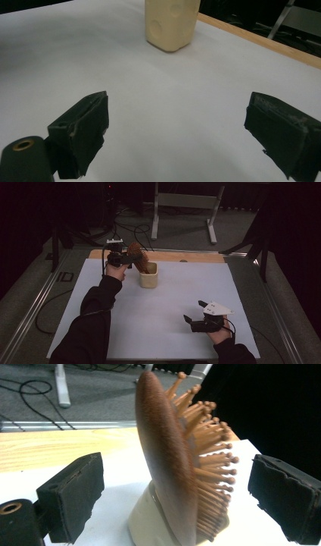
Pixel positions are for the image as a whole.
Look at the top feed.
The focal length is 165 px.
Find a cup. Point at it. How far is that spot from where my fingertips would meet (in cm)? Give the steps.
Where the fingertips would meet: pixel (173, 100), depth ≈ 11.2 cm
Cup: pixel (171, 23), depth ≈ 27.9 cm
Ahead = object depth − fingertip depth = 27.9 − 11.2 = 16.7 cm
Right of the fingertips ≈ 1.0 cm
Down from the fingertips ≈ -12.1 cm
Total distance = √(ahead² + right² + down²) = √(16.7² + 1.0² + (-12.1)²) = 20.6 cm
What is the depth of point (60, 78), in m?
0.26
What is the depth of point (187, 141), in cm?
20.0
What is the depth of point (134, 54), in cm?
31.8
